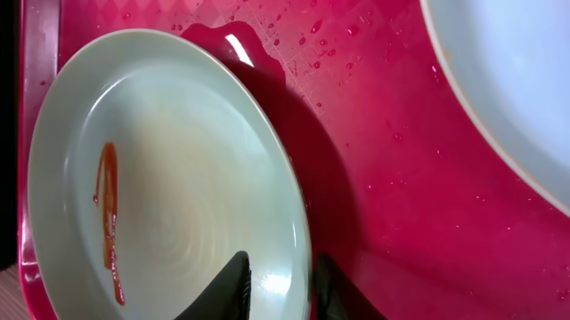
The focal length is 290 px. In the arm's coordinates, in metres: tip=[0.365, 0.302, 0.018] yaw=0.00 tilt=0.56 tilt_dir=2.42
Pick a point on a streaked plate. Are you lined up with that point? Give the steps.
Streaked plate: pixel (170, 179)
Spot straight below the gripper: (303, 245)
Error right in the image ≈ -0.072 m
Error up in the image ≈ 0.021 m
Image right, in the arm's axes = (cos(yaw), sin(yaw)) = (cos(0.00), sin(0.00)) = (1.000, 0.000)
Image up, in the arm's axes = (-sin(yaw), cos(yaw)) = (0.000, 1.000)
Move = error right · image right + error up · image up = -0.072 · (1.000, 0.000) + 0.021 · (0.000, 1.000) = (-0.072, 0.021) m
New position = tip + move = (0.365, 0.302) + (-0.072, 0.021) = (0.293, 0.323) m
Distance to move = √((-0.072)² + 0.021²) = 0.075 m
Lined up (within 0.02 m)? 0.075 ≥ 0.02, so no
